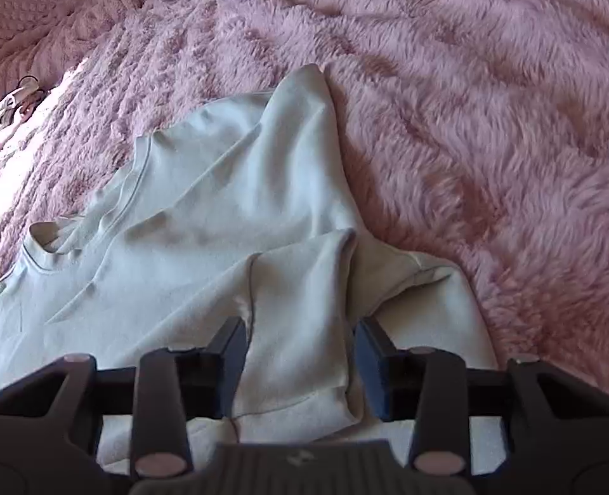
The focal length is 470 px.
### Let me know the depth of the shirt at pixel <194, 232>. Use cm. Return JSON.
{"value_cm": 31.7}

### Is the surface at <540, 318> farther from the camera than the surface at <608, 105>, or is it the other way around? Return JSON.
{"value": "surface at <608, 105>"}

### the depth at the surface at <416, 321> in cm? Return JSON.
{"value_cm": 19.4}

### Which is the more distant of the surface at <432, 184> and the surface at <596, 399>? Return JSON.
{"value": "surface at <432, 184>"}

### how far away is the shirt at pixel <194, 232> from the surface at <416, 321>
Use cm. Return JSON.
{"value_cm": 17.7}

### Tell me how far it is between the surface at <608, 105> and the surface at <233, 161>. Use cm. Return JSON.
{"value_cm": 25.5}

